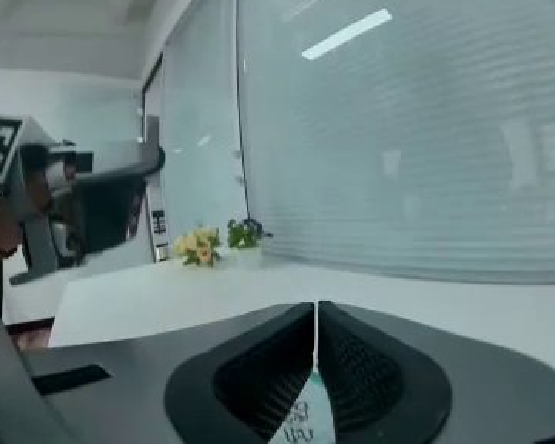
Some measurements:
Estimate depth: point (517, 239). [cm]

28.2 centimeters

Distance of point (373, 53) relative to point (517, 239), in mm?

488 millimeters

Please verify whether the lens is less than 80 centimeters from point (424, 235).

yes

